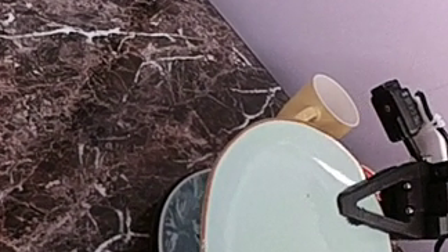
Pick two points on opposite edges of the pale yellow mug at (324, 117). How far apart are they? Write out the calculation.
Physical size ~ 7.7 cm
Edges: (299, 91), (343, 136)
Apparent size = sqrt((343 - 299)**2 + (136 - 91)**2) = 63 px
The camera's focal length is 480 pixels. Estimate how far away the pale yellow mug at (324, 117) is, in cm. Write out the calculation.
Distance = focal length * physical size / apparent size = 480 * 7.7 / 63 = 58.7 cm
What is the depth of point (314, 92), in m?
0.544
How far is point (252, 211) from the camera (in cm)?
32.4
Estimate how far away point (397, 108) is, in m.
0.393
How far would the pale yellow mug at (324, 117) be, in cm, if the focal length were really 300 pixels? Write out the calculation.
Distance = focal length * physical size / apparent size = 300 * 7.7 / 63 = 36.7 cm
